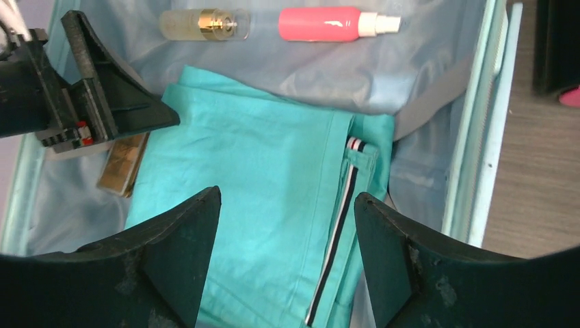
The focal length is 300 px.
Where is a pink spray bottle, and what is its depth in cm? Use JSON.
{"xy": [327, 24], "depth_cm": 30.0}
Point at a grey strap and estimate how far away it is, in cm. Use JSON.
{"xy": [446, 89], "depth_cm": 20.1}
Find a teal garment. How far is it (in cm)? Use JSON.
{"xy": [254, 143], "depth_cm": 28.3}
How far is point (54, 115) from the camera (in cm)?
23.1
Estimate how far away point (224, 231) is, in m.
0.29
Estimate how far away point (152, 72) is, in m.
0.38
